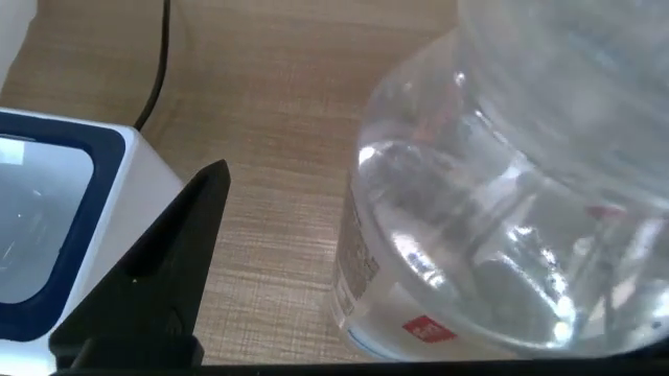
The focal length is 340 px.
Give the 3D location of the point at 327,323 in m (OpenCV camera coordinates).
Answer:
(-0.004, 0.082, 0.201)

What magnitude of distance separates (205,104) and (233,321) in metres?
0.16

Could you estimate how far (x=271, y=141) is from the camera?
25.6 centimetres

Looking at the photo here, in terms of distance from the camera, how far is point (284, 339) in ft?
0.64

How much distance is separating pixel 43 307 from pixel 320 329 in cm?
13.1

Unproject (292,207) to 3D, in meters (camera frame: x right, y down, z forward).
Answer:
(-0.029, 0.015, 0.233)

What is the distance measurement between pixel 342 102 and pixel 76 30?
0.769ft

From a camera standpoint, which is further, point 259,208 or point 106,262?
point 259,208

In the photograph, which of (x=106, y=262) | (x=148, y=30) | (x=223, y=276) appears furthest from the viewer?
(x=148, y=30)

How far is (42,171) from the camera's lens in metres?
0.16

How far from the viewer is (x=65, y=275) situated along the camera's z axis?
0.464 ft

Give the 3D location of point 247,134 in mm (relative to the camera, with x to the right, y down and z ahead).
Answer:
(-67, -39, 256)

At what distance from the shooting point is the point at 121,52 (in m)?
0.28

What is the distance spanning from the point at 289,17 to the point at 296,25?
12 mm

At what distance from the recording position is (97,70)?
0.879 feet

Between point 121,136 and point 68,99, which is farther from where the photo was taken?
point 68,99

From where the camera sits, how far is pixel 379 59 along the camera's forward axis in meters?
0.30

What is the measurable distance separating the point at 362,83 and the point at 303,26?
0.263 ft

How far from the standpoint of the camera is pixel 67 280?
0.14m

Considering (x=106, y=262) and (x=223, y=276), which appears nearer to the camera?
(x=106, y=262)

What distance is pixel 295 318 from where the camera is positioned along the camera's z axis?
0.20 metres

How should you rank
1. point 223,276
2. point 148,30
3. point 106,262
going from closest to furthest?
1. point 106,262
2. point 223,276
3. point 148,30

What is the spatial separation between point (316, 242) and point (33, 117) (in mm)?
166
